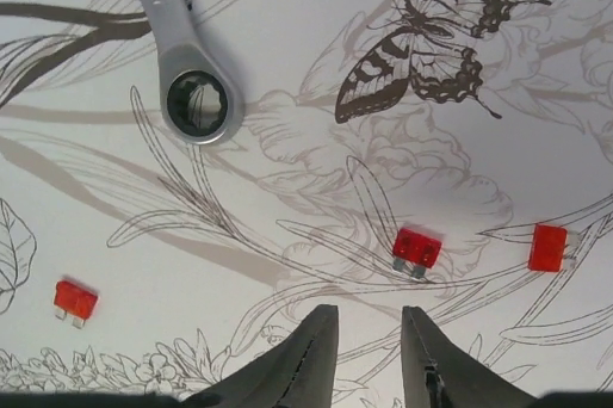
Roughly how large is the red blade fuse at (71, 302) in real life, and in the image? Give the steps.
True size ≈ 2.0 cm
Edge pixels: (55, 294), (91, 312)
Size in the image = √((91 − 55)² + (312 − 294)²) = 40 px
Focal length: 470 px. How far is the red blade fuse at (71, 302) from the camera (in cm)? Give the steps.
Distance = focal length × true size ÷ size in the image = 470 × 2.0 ÷ 40 = 23.5 cm
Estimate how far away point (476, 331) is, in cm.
20.3
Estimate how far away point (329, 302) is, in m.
0.208
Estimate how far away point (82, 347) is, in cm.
22.6
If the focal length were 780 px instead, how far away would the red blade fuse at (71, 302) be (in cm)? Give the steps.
Distance = focal length × true size ÷ size in the image = 780 × 2.0 ÷ 40 = 39.0 cm
